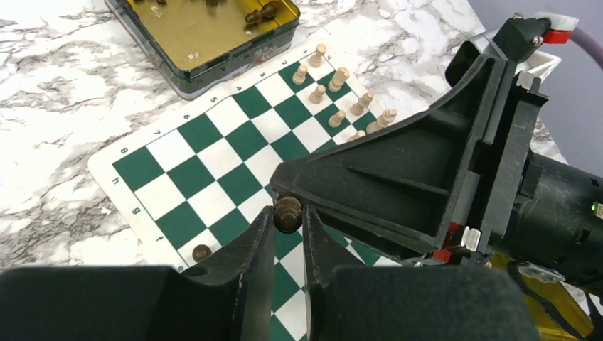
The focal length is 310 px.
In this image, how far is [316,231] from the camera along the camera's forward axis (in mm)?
108

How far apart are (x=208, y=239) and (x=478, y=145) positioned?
26.6 cm

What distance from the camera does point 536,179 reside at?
0.464 ft

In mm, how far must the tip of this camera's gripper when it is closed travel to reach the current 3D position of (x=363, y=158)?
45

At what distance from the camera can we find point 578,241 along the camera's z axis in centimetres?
13.9

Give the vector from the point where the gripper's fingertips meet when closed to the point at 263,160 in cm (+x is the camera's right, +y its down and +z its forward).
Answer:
(-4.0, -3.4, 20.9)

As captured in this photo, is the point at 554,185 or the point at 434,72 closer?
the point at 554,185

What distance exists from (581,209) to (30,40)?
1.610 ft

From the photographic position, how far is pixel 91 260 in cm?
28.5

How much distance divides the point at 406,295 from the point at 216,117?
35.4 centimetres

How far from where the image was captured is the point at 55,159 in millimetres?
302

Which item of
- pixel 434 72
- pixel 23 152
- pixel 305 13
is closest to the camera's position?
pixel 23 152

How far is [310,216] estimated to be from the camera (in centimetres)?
12.5

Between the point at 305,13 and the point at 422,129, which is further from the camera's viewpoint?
the point at 305,13

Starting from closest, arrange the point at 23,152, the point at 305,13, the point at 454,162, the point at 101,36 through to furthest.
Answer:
the point at 454,162 < the point at 23,152 < the point at 101,36 < the point at 305,13

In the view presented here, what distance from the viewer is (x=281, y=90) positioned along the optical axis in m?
0.394

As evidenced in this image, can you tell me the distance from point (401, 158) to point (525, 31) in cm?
11.2

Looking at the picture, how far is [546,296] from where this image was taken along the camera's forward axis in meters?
0.388

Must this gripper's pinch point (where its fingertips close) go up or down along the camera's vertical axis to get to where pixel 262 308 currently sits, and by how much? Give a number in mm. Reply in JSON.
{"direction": "down", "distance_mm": 20}

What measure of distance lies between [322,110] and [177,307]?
37.9 centimetres

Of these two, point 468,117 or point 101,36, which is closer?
point 468,117

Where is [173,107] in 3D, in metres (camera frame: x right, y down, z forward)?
(-0.149, -0.076, 0.350)

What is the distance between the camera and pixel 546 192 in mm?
142

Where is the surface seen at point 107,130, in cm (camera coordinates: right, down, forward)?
(-20.9, -4.7, 32.3)

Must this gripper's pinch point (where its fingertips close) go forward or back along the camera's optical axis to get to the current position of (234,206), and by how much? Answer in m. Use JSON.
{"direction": "forward", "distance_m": 0.186}

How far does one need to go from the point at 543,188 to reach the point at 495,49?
3.62 inches

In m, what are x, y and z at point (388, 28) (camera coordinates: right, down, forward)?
(0.133, -0.231, 0.483)
